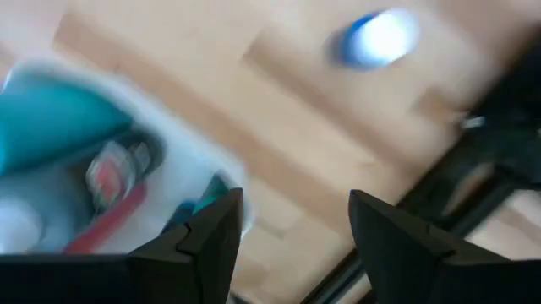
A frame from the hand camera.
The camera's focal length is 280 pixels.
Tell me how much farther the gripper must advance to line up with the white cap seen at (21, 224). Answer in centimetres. 1.7 cm.
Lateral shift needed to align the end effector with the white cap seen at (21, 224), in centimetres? 13.3 cm left.
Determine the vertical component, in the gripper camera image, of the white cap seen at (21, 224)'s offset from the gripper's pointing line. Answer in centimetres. 2.4 cm down.
